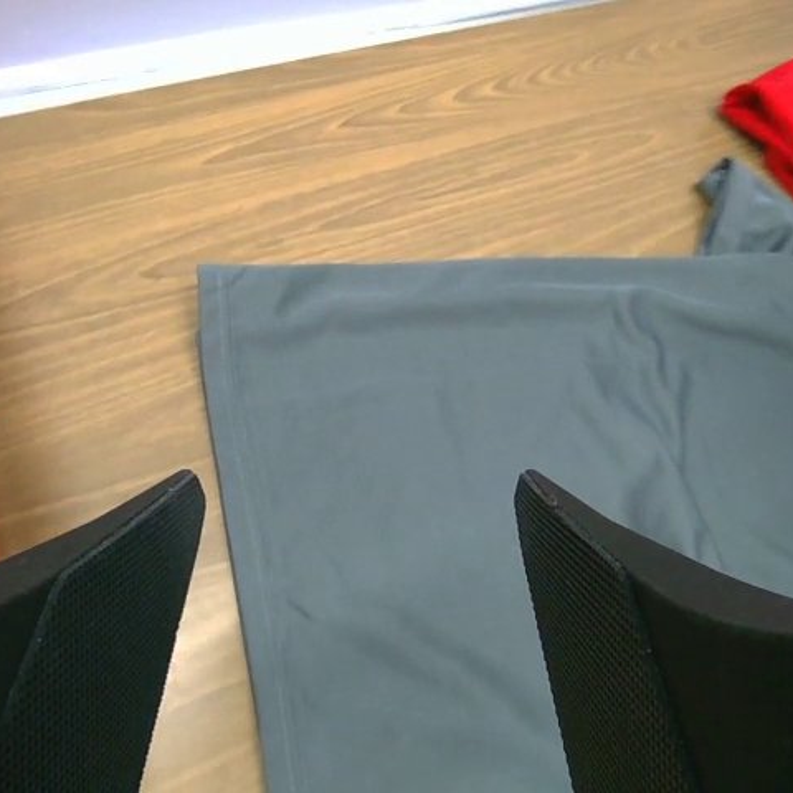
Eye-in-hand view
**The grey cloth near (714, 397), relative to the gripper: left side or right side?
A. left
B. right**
B.

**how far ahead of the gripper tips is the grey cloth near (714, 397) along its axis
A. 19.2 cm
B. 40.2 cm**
A.

